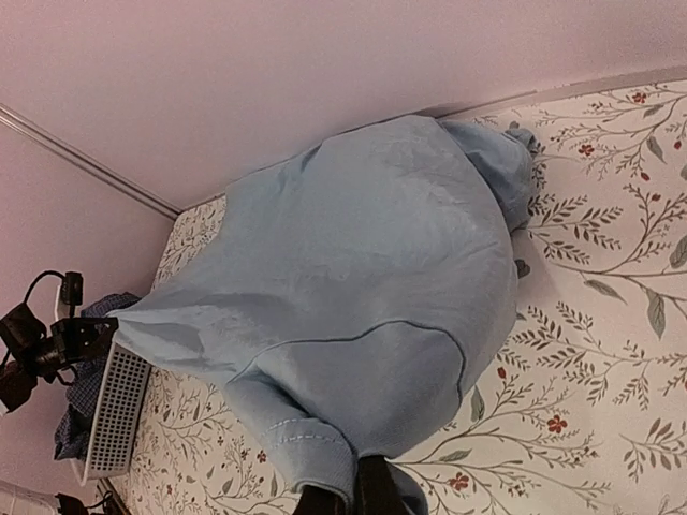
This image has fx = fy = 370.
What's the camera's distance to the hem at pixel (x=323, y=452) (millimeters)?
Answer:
The hem at pixel (x=323, y=452) sits about 79 millimeters away.
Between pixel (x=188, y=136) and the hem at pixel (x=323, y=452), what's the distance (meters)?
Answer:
The distance is about 0.649 meters.
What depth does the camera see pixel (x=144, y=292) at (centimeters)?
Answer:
Looks like 85.8 centimeters.
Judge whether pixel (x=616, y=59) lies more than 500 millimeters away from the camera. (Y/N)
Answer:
N.
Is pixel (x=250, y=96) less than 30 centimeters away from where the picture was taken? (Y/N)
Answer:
N.
